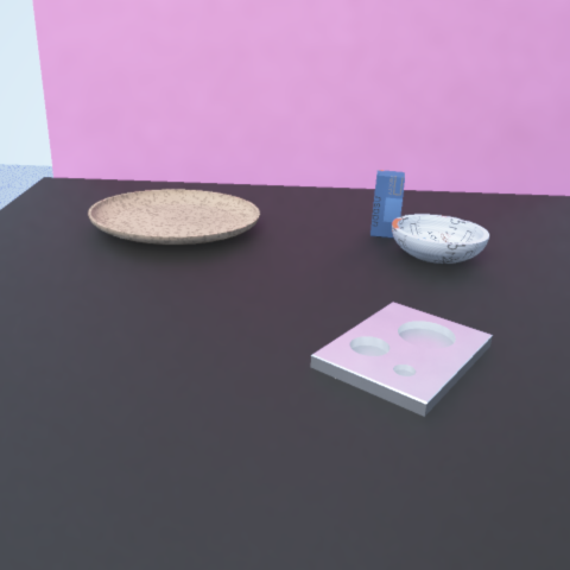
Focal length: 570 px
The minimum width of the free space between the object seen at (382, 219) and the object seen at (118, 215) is 11.1 cm.
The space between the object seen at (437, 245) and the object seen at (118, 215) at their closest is 12.9 cm.
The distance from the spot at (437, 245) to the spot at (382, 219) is 9.3 cm.
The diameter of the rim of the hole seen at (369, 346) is 2.5 cm.
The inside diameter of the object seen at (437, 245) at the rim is 7.9 cm.
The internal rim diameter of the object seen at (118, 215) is 15.6 cm.
